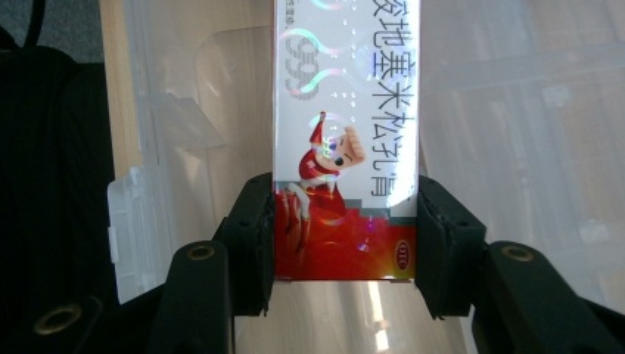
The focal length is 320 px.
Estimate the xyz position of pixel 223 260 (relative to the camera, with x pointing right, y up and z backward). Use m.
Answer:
(-0.018, -0.017, -0.067)

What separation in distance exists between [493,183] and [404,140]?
204 mm

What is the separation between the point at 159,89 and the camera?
244 mm

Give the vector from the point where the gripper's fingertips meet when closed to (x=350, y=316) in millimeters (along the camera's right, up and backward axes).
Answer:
(20, -94, -122)

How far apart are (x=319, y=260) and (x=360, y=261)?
0.01m

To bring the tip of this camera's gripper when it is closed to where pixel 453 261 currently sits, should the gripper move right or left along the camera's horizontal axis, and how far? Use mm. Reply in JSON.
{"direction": "right", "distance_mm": 24}

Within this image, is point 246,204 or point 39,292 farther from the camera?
point 39,292

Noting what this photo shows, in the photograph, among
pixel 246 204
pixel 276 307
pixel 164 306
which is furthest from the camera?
pixel 276 307

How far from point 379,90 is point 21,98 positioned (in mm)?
341

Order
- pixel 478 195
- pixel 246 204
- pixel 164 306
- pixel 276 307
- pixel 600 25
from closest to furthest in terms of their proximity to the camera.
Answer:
pixel 164 306, pixel 246 204, pixel 276 307, pixel 478 195, pixel 600 25

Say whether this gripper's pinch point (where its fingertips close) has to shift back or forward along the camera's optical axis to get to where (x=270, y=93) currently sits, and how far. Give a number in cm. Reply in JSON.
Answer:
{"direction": "forward", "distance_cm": 13.8}

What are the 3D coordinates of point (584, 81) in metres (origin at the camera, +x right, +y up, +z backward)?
(0.234, 0.082, -0.272)

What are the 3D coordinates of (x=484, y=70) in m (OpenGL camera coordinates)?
(0.145, 0.090, -0.267)

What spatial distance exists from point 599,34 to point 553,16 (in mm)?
43

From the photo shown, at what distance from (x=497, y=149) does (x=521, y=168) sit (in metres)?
0.03

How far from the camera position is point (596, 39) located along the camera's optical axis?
0.913 feet

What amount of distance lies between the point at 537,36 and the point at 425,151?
0.15m

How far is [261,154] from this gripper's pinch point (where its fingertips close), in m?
0.14

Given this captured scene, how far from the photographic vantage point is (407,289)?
24.0cm

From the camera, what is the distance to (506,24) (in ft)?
0.90

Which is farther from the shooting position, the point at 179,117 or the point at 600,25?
the point at 600,25

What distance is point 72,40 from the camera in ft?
3.06

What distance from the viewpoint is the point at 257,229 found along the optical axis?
76mm

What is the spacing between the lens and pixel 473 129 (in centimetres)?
25.9

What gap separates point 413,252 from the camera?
91 millimetres

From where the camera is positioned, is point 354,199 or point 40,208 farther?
point 40,208

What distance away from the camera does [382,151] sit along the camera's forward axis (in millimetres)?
90
